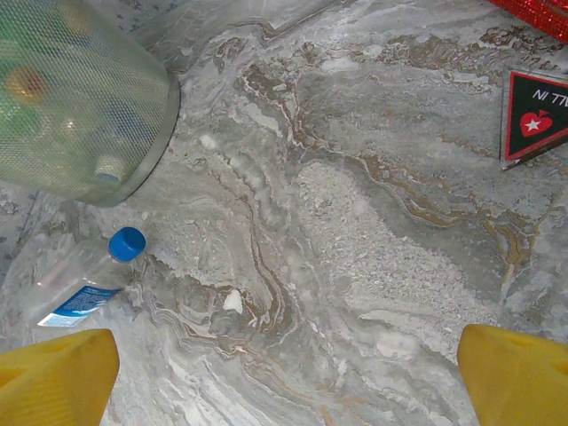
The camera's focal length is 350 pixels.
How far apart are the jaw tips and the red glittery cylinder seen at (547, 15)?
8.8 inches
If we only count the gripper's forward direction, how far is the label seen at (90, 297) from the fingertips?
8.3 inches
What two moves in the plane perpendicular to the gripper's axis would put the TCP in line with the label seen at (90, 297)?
7.8 inches to the left; 6.1 inches down
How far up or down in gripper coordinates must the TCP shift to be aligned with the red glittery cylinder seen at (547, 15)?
3.5 inches up
